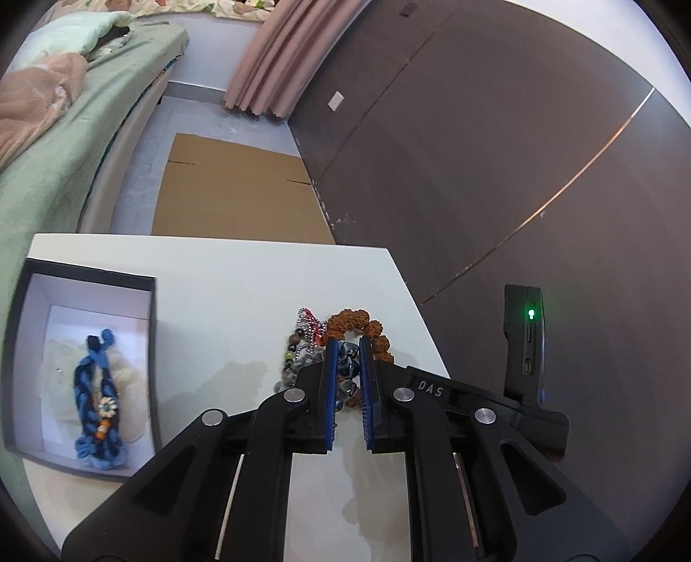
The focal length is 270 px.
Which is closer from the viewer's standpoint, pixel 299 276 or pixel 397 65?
pixel 299 276

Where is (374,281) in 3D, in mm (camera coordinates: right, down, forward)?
(37, 5, 332)

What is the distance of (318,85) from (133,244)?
151.4cm

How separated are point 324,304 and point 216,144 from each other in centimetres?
114.8

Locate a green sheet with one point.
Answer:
(52, 173)

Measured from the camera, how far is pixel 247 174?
1.019m

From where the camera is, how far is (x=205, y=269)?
21.5 centimetres

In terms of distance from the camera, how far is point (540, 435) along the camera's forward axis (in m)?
0.087

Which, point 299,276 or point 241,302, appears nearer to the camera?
point 241,302

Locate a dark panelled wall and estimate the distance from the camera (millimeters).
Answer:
(518, 151), 513 millimeters

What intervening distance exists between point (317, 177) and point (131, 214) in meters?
0.844

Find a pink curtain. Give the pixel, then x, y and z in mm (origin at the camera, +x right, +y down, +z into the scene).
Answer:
(277,56), at (-362, -1177, 1019)

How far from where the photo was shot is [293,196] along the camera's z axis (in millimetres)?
1104

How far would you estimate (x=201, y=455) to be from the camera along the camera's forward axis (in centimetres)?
4.9

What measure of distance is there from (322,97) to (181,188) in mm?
909

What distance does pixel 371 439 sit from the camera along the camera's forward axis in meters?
0.066

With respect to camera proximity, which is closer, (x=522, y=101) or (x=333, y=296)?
(x=333, y=296)

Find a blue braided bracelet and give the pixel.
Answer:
[97,398]

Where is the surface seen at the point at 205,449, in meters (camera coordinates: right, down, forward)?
(-0.036, 0.045, 0.051)

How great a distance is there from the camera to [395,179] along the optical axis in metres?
0.839

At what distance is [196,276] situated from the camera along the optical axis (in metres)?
0.206
